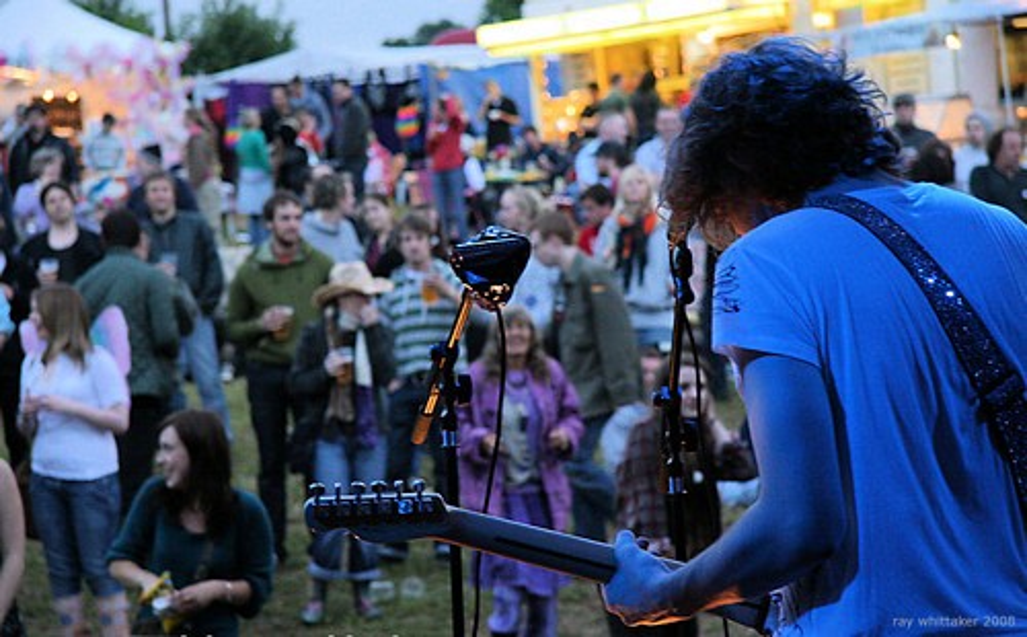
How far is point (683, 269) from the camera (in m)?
3.184
